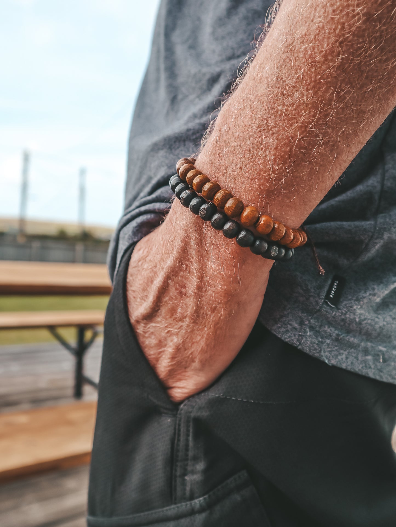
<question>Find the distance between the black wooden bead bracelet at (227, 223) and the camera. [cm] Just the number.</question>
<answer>18.7</answer>
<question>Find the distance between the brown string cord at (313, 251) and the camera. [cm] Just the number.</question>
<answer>21.7</answer>
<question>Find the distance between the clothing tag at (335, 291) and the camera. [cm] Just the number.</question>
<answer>22.5</answer>
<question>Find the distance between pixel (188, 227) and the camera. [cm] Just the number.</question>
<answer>20.9</answer>
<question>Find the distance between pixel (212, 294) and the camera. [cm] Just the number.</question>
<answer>21.2</answer>
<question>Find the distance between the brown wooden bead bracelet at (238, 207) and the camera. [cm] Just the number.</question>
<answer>18.5</answer>
